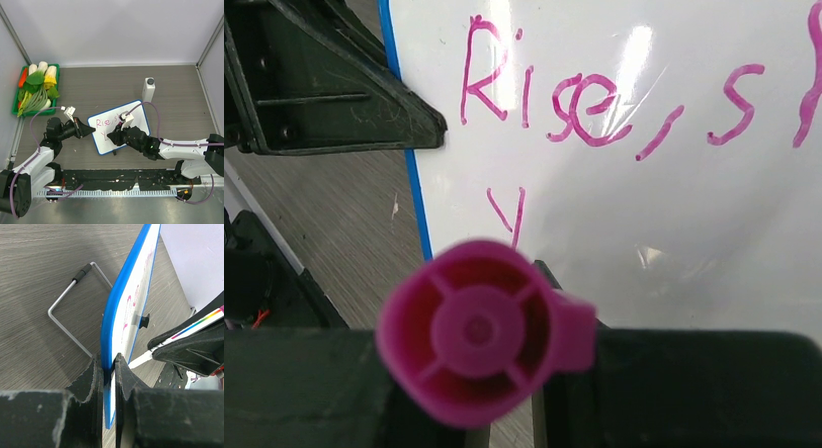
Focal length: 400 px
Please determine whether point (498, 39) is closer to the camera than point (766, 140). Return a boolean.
false

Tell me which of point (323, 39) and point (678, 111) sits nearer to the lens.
point (678, 111)

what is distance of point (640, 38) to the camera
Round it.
around 12 centimeters

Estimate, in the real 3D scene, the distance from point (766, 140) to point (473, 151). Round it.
around 11 centimeters

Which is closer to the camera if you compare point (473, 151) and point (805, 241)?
point (805, 241)

